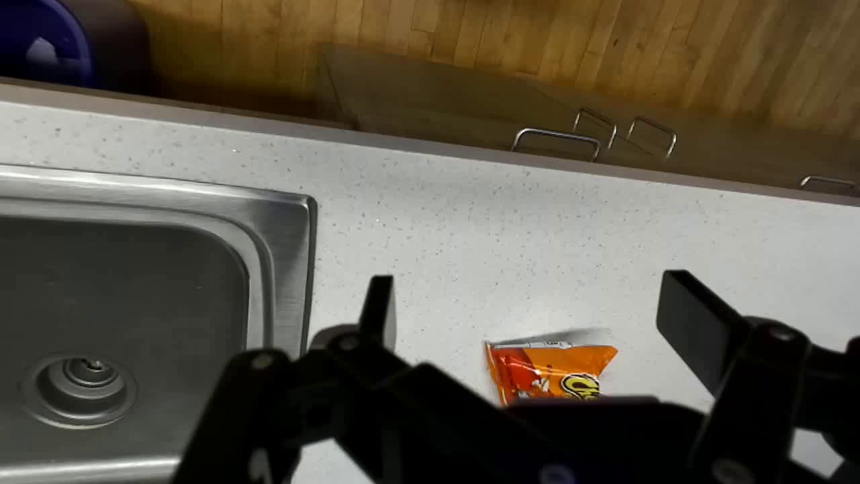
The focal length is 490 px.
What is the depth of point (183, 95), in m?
1.08
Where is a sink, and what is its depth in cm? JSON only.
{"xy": [289, 235], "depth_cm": 37.5}
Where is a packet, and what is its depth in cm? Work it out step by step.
Position in the image: (551, 370)
Edges: (487, 369), (610, 362)
Apparent span = √((610 - 487)² + (369 - 362)²) = 123 px
Actual span ≈ 11.8 cm
Distance = focal length · actual span / apparent span = 490 · 11.8 / 123 = 47.0 cm
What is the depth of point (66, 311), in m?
0.50
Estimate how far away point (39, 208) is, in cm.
32.8
